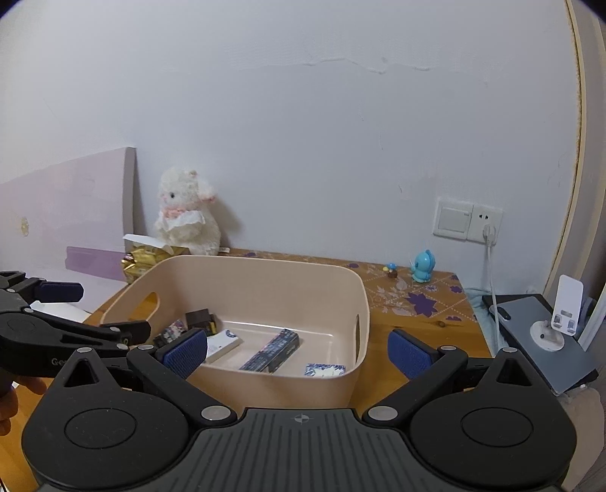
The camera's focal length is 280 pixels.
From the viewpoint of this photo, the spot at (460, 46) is 15.7in away.
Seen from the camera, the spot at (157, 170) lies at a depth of 26.5in.
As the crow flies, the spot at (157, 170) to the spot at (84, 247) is 14.8in.
